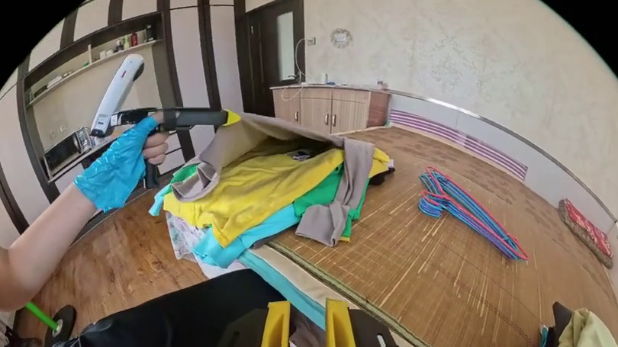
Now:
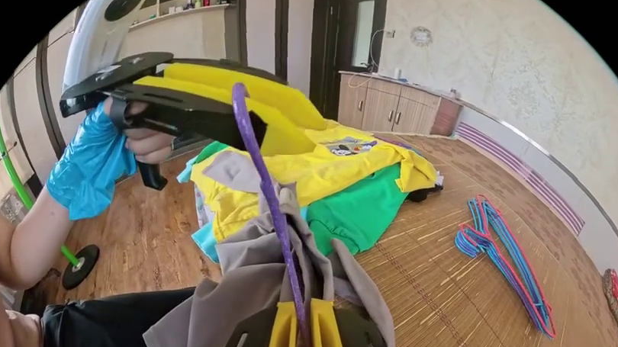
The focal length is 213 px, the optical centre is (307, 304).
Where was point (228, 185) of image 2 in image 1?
[211, 201]
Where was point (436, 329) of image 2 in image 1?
[431, 274]
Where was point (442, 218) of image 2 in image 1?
[403, 193]
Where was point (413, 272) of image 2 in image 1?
[396, 237]
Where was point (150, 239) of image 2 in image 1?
[125, 285]
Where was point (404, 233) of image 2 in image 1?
[378, 211]
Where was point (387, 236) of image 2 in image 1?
[365, 216]
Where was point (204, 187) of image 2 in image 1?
[184, 211]
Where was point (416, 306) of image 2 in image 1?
[409, 261]
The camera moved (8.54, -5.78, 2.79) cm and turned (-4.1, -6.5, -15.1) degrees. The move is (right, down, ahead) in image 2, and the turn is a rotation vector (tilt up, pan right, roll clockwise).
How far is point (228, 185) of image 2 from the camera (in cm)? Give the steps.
Same point in image 1: (211, 201)
Lens distortion: too large to triangulate
Depth by eye ≈ 48.0 cm
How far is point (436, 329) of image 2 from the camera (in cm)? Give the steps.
Same point in image 1: (431, 274)
Lens distortion: too large to triangulate
Depth by eye ≈ 33.4 cm
